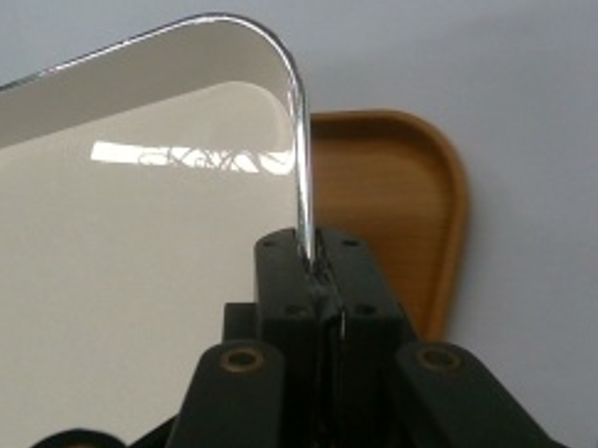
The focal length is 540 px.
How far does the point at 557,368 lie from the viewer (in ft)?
0.425

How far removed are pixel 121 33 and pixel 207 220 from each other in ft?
0.642

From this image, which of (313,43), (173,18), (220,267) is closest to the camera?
(220,267)

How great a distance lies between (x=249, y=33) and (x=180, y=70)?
34 mm

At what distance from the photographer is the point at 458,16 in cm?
18.1

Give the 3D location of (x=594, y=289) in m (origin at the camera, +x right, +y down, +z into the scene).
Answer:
(0.070, 0.016, 0.132)

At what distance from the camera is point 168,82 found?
177 millimetres

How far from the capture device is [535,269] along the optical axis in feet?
0.460

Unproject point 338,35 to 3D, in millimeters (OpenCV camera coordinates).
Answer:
(14, -72, 208)

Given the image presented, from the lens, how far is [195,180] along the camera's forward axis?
0.168 m

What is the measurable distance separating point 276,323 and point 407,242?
8.8 cm

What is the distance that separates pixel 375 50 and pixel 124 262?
0.115 meters

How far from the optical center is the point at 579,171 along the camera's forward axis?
14.3cm

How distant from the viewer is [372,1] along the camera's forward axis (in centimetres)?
20.4

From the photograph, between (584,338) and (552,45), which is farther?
(552,45)

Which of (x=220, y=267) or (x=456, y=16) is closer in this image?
(x=220, y=267)

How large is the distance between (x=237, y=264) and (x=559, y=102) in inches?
3.90

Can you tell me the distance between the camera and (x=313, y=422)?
81 mm

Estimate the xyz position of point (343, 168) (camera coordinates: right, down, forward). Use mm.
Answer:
(14, -18, 180)

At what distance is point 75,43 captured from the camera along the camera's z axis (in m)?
0.337

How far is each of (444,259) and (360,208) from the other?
3.7 cm

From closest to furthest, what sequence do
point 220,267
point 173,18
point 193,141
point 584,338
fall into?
point 584,338 → point 220,267 → point 193,141 → point 173,18

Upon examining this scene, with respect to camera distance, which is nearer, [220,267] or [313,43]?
[220,267]
